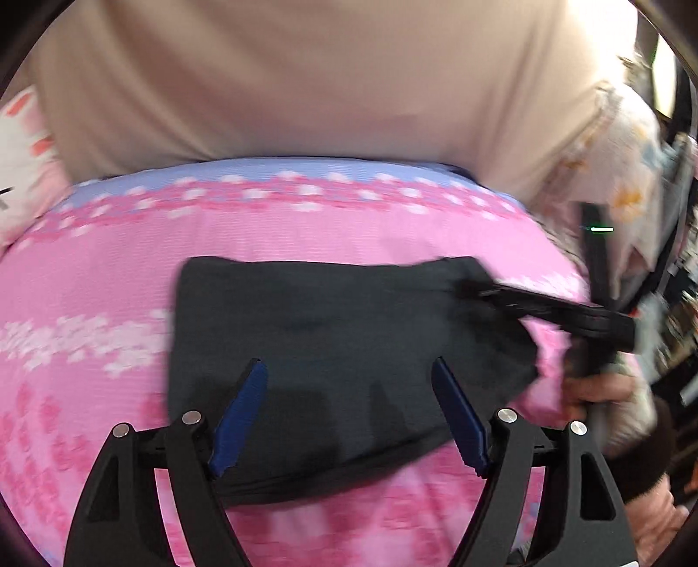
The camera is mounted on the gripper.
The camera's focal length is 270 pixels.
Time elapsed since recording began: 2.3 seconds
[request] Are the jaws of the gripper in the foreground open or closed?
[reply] Open.
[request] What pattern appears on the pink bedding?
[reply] The pink bedding has a floral pattern with white and darker pink flowers.
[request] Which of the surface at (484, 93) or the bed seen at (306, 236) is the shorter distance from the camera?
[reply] the bed seen at (306, 236)
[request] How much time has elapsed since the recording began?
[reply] The elapsed time since the recording began is 2.3 seconds.
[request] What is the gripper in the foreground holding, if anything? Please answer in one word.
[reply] Nothing
